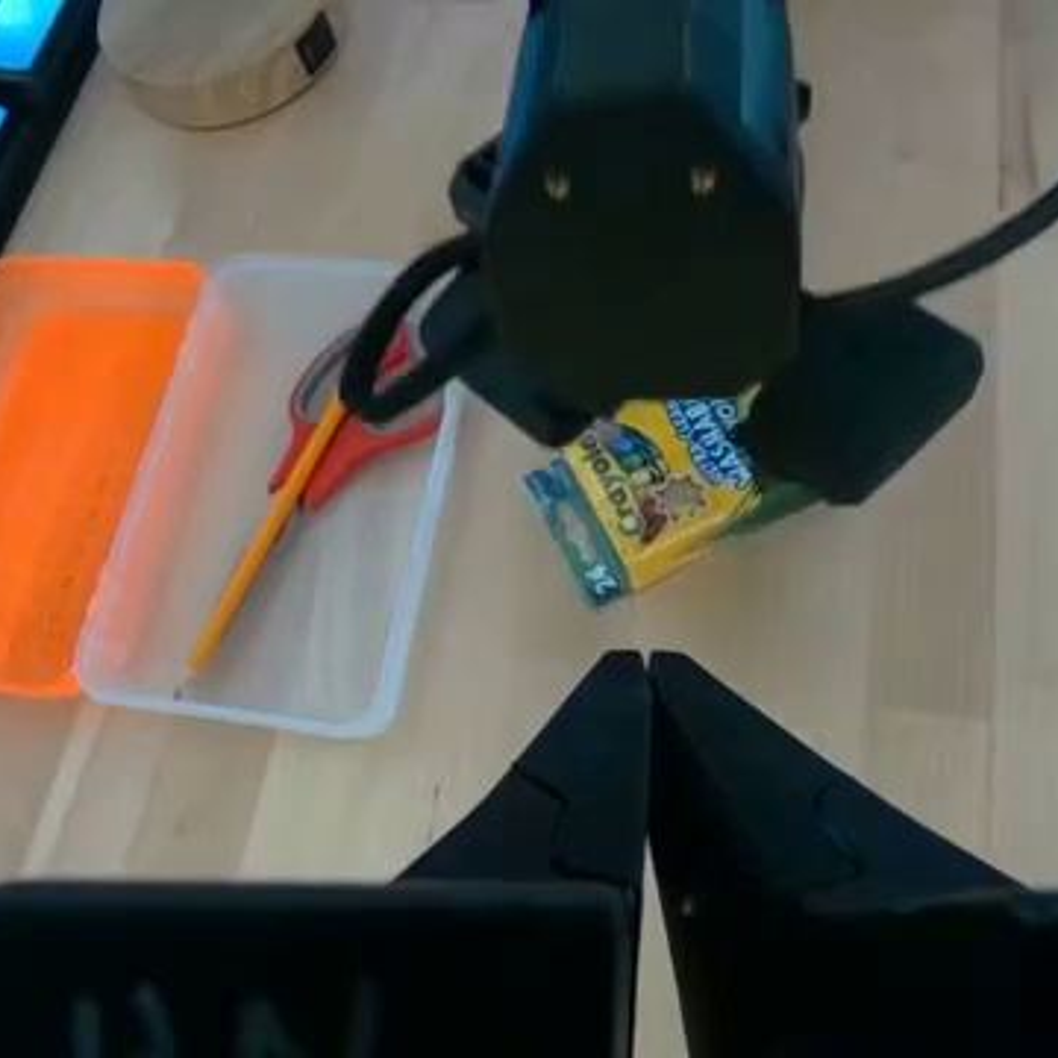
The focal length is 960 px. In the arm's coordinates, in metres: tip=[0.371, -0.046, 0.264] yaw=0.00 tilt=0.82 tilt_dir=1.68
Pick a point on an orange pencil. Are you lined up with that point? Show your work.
Orange pencil: at (254, 556)
Going straight down, the gripper lands at: (674, 915)
Gap right in the picture: about -0.173 m
Gap up in the picture: about 0.145 m
Picture right, in the arm's axes = (cos(yaw), sin(yaw)) = (cos(0.00), sin(0.00)) = (1.000, 0.000)
Picture up, in the arm's axes = (-sin(yaw), cos(yaw)) = (0.000, 1.000)
Move = gap right * picture right + gap up * picture up = -0.173 * (1.000, 0.000) + 0.145 * (0.000, 1.000) = (-0.173, 0.145) m
Goal = tip + move = (0.371, -0.046) + (-0.173, 0.145) = (0.198, 0.099) m
Distance to move = sqrt((-0.173)^2 + 0.145^2) = 0.226 m
Lined up (within 0.02 m)? 0.226 >= 0.02, so no
